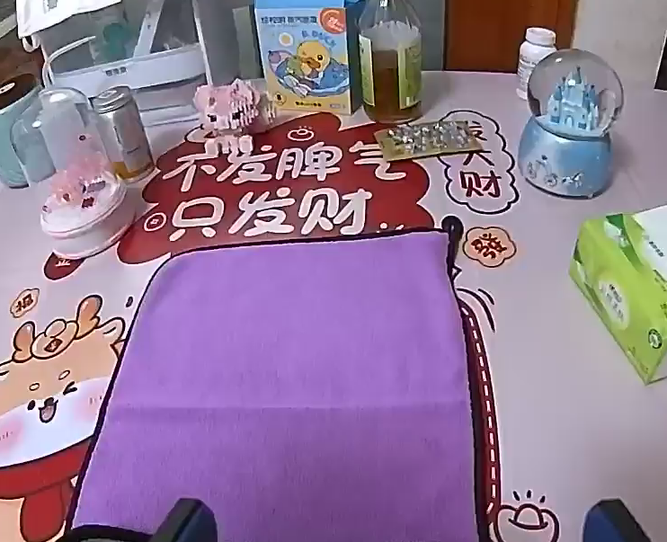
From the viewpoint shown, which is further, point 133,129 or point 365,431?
point 133,129

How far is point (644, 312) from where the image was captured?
1.169ft

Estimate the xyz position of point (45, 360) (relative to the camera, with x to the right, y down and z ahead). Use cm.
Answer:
(-27.0, 7.3, 45.7)

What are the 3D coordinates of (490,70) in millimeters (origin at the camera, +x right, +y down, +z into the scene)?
(239, -327, 814)

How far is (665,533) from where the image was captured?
286mm

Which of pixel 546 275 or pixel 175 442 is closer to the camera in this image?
pixel 175 442

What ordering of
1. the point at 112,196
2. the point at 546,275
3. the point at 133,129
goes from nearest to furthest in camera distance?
the point at 546,275
the point at 112,196
the point at 133,129

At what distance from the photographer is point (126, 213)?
0.574 m

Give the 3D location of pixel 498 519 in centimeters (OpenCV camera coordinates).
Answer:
(10.4, 15.8, 31.4)

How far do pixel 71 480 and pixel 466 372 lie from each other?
31.6cm

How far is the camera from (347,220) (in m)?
0.545

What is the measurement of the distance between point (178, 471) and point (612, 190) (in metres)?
0.519

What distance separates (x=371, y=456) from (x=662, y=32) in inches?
31.27

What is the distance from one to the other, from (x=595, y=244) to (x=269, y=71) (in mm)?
485

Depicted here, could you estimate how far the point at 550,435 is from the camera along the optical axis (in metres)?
0.354

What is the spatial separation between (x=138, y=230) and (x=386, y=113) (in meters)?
0.329

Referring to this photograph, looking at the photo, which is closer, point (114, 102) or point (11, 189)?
point (114, 102)

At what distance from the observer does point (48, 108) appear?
481 millimetres

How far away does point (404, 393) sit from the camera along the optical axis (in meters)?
0.388

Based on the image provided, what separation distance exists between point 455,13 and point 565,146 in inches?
14.71

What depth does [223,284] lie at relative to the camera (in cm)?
49.0

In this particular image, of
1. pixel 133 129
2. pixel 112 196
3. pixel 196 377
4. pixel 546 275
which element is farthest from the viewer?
pixel 133 129

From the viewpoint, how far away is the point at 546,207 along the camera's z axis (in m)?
0.538
